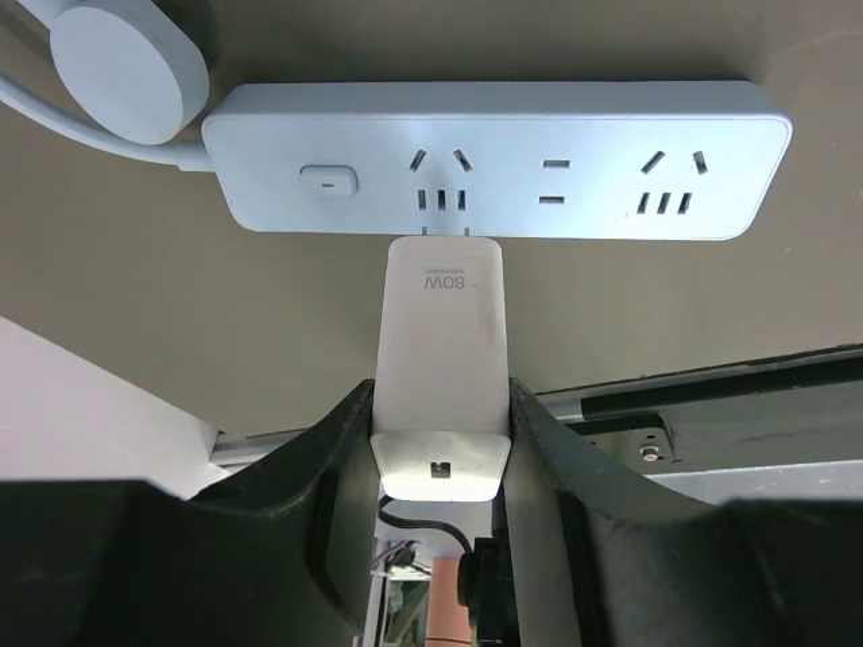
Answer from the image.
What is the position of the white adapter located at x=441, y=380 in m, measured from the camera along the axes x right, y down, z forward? [0.001, 0.013, 0.121]
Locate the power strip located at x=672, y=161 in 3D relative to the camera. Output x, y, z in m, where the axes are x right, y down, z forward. [0.069, -0.048, 0.153]
